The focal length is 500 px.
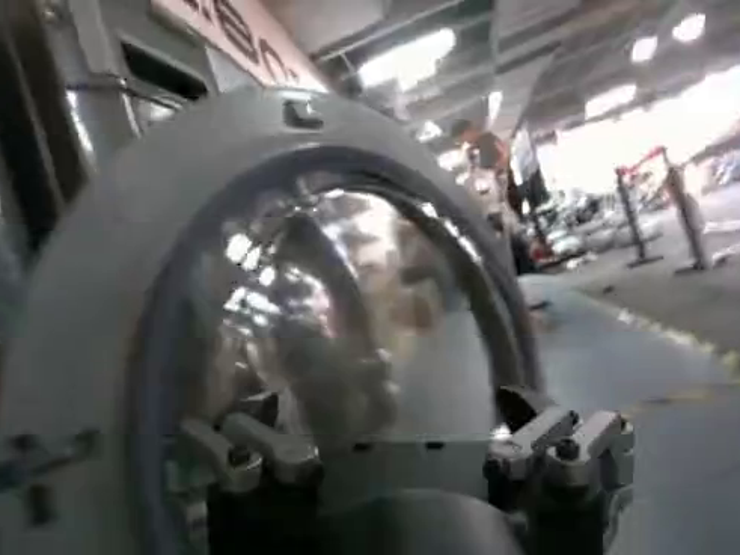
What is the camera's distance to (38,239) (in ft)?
1.201

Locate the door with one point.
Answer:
(82, 303)

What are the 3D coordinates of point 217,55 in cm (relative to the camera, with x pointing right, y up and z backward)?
(-20.6, 30.0, -67.3)

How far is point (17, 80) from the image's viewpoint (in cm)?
40.0

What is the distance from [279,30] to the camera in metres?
5.239

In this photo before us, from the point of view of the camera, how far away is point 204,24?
3.109 m

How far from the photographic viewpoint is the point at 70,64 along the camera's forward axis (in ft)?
1.368

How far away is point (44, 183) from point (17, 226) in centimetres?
9.0

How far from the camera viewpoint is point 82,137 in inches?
16.15

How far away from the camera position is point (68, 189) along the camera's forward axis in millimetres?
401

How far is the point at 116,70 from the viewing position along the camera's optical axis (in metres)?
0.445

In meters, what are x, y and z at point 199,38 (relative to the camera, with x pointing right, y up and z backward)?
(-0.215, 0.302, -0.629)

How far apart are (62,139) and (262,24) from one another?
4.781m
